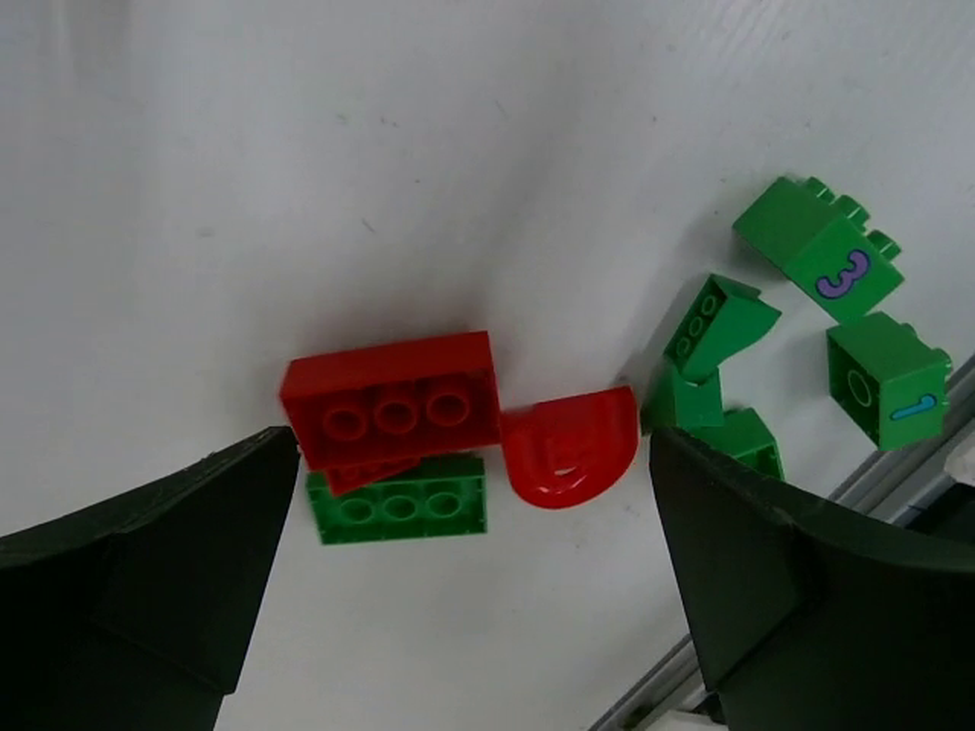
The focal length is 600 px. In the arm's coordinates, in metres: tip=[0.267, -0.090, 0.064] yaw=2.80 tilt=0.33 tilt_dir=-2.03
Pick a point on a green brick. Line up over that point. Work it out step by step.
Green brick: at (888, 376)
Where the gripper would land: (467, 368)
Gap right in the image ~ 0.129 m
Gap up in the image ~ -0.004 m
Image right, in the arm's axes = (cos(yaw), sin(yaw)) = (cos(2.80), sin(2.80)) = (-0.942, 0.335)
Image up, in the arm's axes = (-sin(yaw), cos(yaw)) = (-0.335, -0.942)
Move = gap right * image right + gap up * image up = 0.129 * (-0.942, 0.335) + (-0.004) * (-0.335, -0.942) = (-0.120, 0.047) m
New position = tip + move = (0.267, -0.090) + (-0.120, 0.047) = (0.147, -0.043) m
Length of the move = sqrt((-0.120)**2 + 0.047**2) = 0.129 m
Already lined up (within 0.02 m)? 0.129 >= 0.02, so no
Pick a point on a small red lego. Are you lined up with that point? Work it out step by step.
Small red lego: at (570, 448)
Where the gripper would land: (467, 368)
Gap right in the image ~ 0.034 m
Gap up in the image ~ -0.035 m
Image right, in the arm's axes = (cos(yaw), sin(yaw)) = (cos(2.80), sin(2.80)) = (-0.942, 0.335)
Image up, in the arm's axes = (-sin(yaw), cos(yaw)) = (-0.335, -0.942)
Move = gap right * image right + gap up * image up = 0.034 * (-0.942, 0.335) + (-0.035) * (-0.335, -0.942) = (-0.020, 0.044) m
New position = tip + move = (0.267, -0.090) + (-0.020, 0.044) = (0.247, -0.046) m
Length of the move = sqrt((-0.020)**2 + 0.044**2) = 0.048 m
Lined up (within 0.02 m)? 0.048 >= 0.02, so no
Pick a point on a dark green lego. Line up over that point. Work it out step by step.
Dark green lego: at (811, 232)
Where the gripper would land: (467, 368)
Gap right in the image ~ 0.089 m
Gap up in the image ~ 0.043 m
Image right, in the arm's axes = (cos(yaw), sin(yaw)) = (cos(2.80), sin(2.80)) = (-0.942, 0.335)
Image up, in the arm's axes = (-sin(yaw), cos(yaw)) = (-0.335, -0.942)
Move = gap right * image right + gap up * image up = 0.089 * (-0.942, 0.335) + 0.043 * (-0.335, -0.942) = (-0.098, -0.011) m
New position = tip + move = (0.267, -0.090) + (-0.098, -0.011) = (0.169, -0.101) m
Length of the move = sqrt((-0.098)**2 + (-0.011)**2) = 0.099 m
Already lined up (within 0.02 m)? 0.099 >= 0.02, so no
